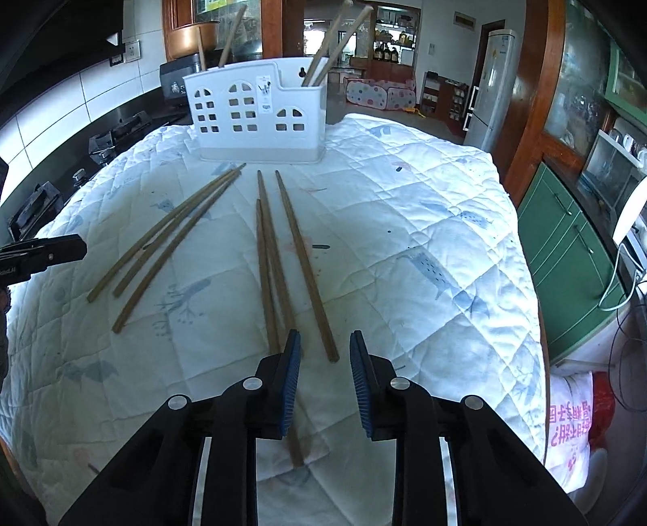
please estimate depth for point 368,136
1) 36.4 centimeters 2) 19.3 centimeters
1

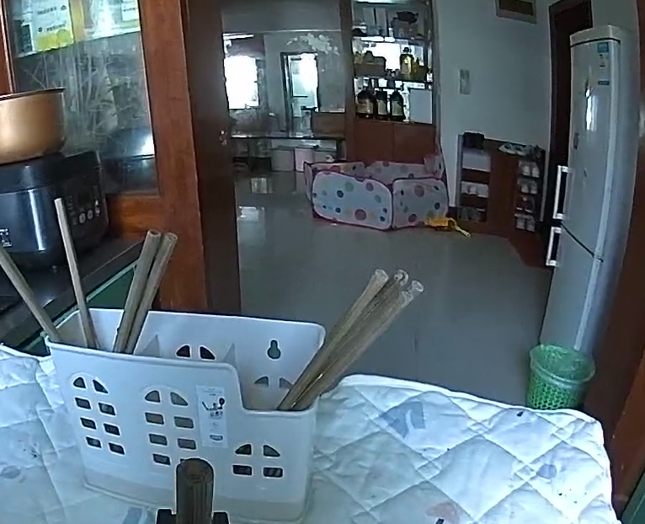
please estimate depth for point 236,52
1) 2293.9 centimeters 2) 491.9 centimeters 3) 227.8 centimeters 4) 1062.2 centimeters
2

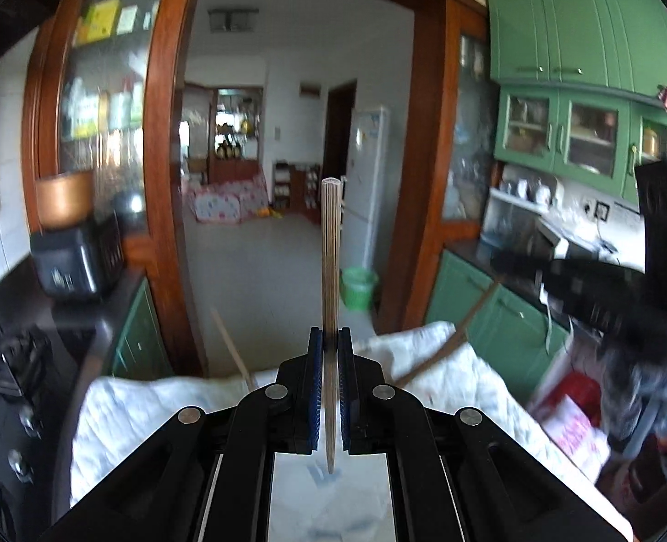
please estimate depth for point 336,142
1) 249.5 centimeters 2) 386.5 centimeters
2

